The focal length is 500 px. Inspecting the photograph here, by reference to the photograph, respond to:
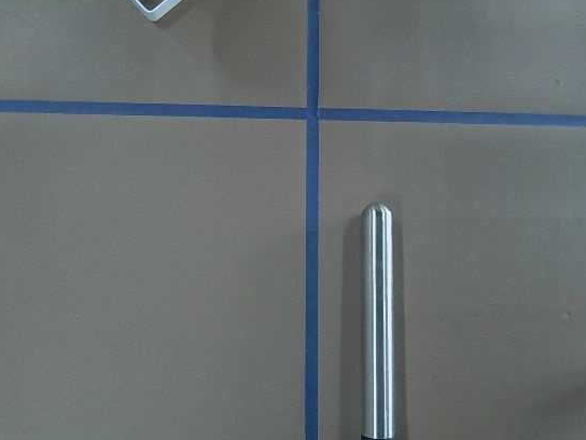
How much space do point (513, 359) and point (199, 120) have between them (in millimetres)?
312

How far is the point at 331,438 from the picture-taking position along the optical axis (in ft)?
1.240

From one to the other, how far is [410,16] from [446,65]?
0.050 meters

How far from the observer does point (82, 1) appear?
0.406 m

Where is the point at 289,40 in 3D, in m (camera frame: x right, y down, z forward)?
(-0.003, -0.145, 0.412)

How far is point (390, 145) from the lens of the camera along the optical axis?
40.8 cm

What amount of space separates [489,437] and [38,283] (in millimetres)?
368

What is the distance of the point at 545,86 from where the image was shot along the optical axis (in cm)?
42.1

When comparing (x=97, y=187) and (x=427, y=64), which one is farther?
(x=427, y=64)

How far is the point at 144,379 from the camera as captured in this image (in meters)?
0.375

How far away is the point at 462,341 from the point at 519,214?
11.3 centimetres

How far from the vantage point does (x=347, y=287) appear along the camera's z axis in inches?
15.44

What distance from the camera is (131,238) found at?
0.387 metres

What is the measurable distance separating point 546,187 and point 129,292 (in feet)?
1.128

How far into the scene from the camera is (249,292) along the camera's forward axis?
0.387 m

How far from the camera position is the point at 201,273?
38.7 cm

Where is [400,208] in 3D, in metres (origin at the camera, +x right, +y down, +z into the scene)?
(0.086, -0.009, 0.402)

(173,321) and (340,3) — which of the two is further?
(340,3)

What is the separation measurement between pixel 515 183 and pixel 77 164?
35.0cm

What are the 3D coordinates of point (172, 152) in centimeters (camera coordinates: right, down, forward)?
(-9.4, -5.3, 39.6)

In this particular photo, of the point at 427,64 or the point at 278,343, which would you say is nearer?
the point at 278,343
